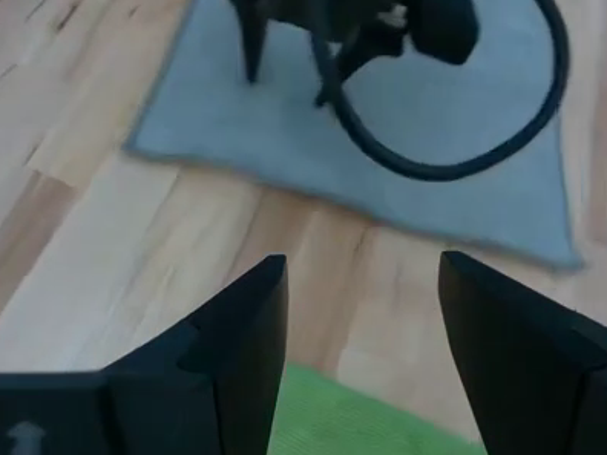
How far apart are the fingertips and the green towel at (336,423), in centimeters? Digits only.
18.1
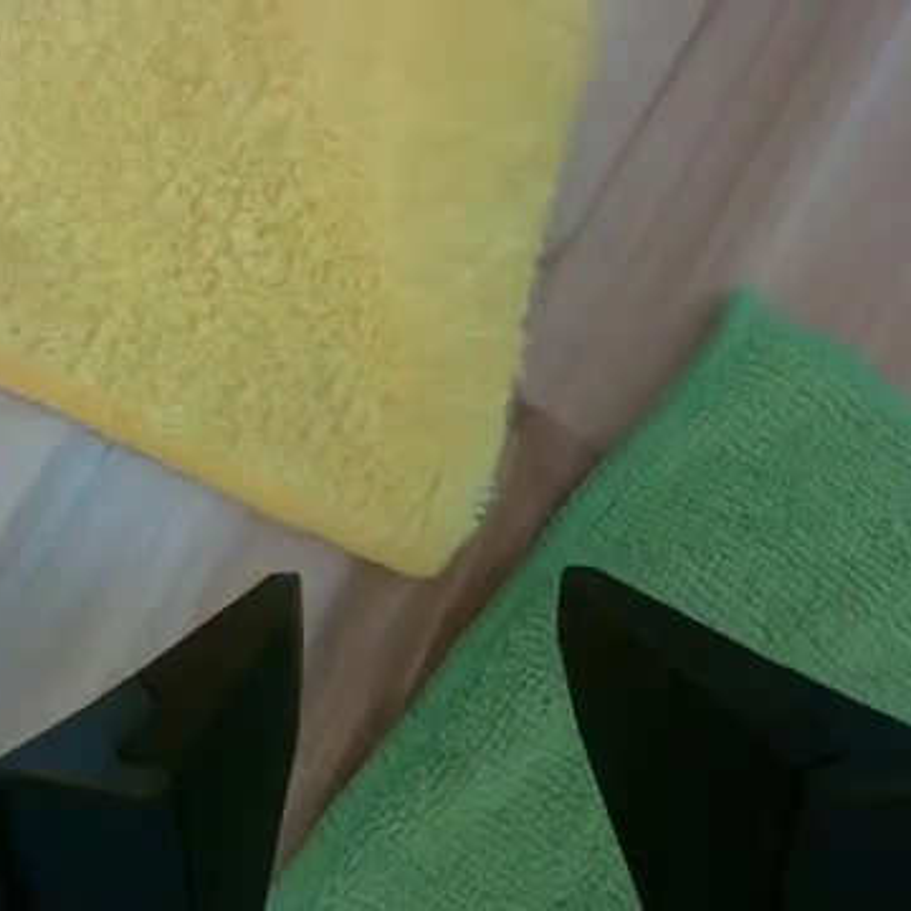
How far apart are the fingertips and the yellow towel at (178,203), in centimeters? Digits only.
7.8
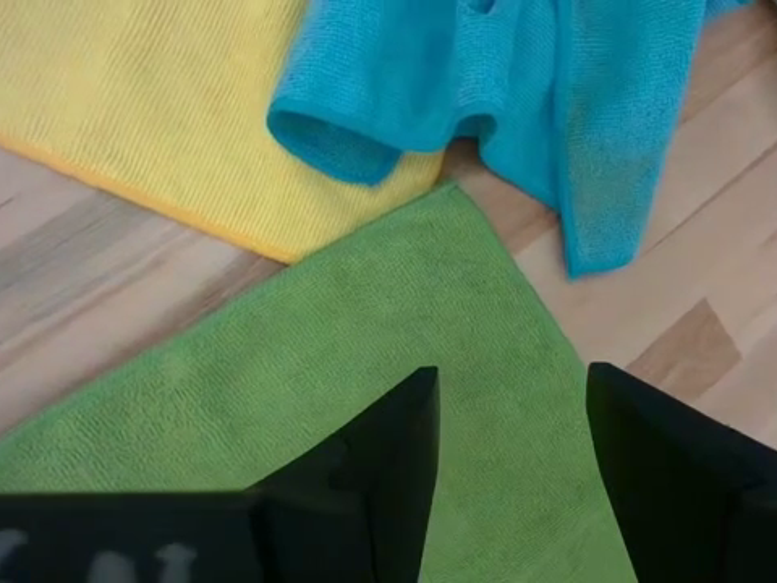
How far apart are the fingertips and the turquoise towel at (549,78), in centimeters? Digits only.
19.0
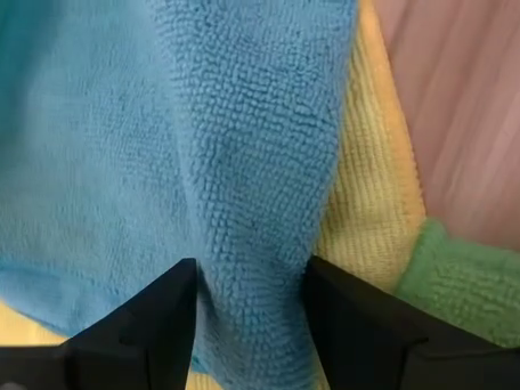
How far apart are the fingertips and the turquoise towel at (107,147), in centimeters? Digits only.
7.1
